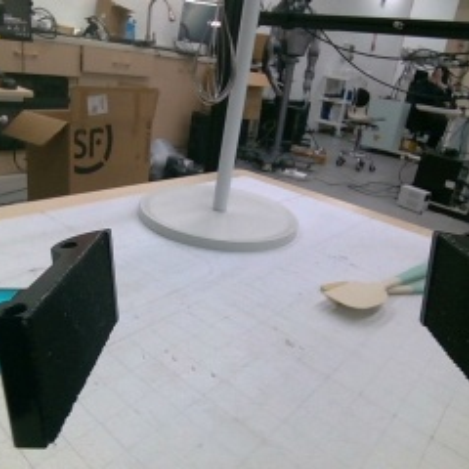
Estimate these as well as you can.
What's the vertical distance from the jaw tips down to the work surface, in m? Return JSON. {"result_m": 0.147}
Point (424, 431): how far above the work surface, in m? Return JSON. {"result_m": 0.000}
